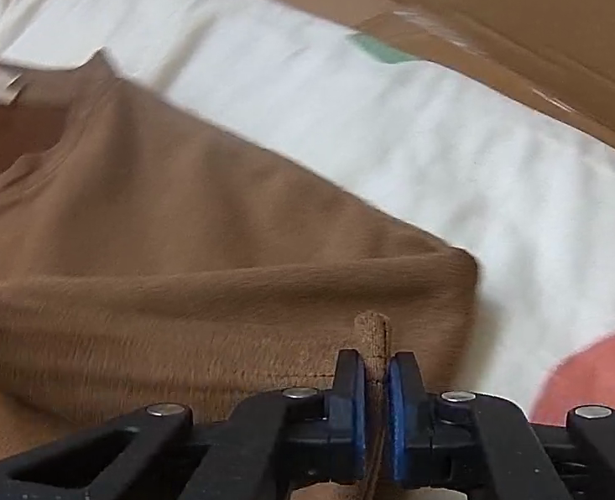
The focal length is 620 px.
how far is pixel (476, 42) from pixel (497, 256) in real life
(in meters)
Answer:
My estimate is 0.164 m.
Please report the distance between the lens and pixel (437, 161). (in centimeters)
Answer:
26.9 cm from the camera.
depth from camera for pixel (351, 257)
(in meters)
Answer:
The depth is 0.224 m.
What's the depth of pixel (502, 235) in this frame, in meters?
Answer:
0.240 m.
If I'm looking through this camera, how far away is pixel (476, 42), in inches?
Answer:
13.4 in from the camera.
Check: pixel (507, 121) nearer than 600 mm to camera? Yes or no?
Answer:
Yes.
